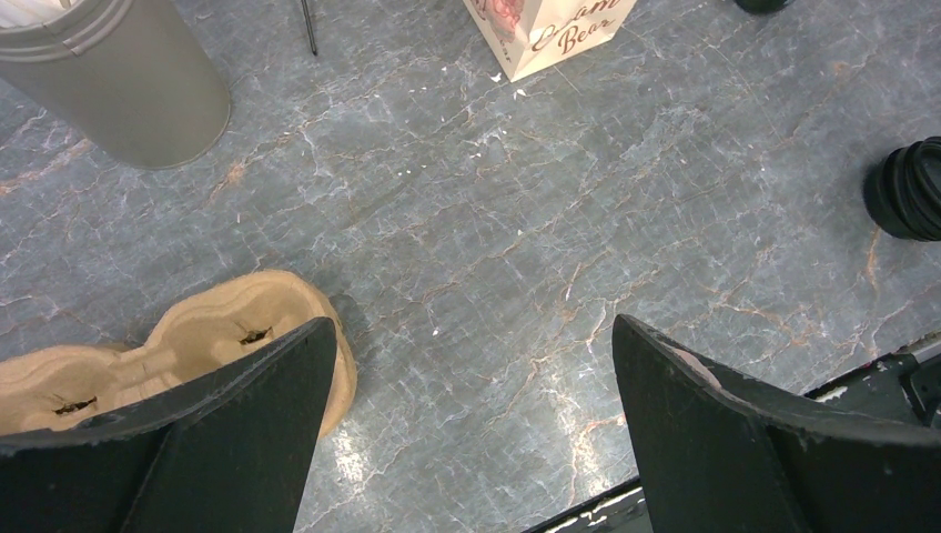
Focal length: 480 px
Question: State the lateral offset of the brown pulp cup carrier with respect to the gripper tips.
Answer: Something like 0.231 m left.

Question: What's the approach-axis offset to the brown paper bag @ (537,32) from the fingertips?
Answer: Something like 0.291 m.

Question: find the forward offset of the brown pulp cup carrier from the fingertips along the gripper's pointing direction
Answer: 0.042 m from the fingertips.

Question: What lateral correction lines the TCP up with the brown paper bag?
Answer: Just about 0.050 m right.

